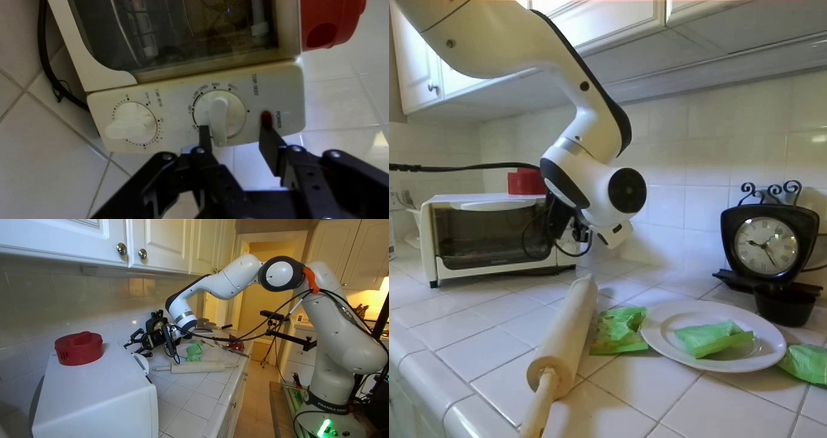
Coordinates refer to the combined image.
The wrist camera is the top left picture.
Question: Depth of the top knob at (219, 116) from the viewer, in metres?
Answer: Estimated at 0.161 m.

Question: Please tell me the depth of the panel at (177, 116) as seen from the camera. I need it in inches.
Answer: It's about 7.0 in away.

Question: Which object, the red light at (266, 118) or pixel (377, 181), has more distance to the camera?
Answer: It's the red light at (266, 118).

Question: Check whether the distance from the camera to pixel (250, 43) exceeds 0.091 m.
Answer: Yes

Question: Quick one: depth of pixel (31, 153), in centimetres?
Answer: It's 16.8 cm away.

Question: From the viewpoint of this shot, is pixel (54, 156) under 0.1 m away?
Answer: No

